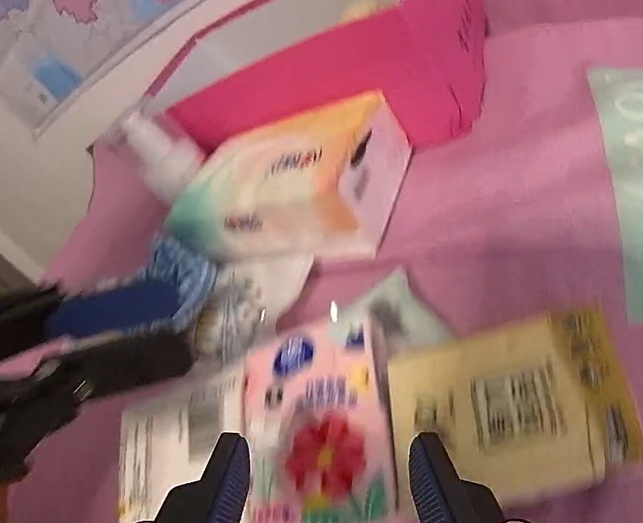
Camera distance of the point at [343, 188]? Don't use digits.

two hundred eleven millimetres

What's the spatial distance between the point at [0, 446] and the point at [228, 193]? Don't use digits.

one hundred seventy-five millimetres

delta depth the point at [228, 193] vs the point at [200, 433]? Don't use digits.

sixty-eight millimetres

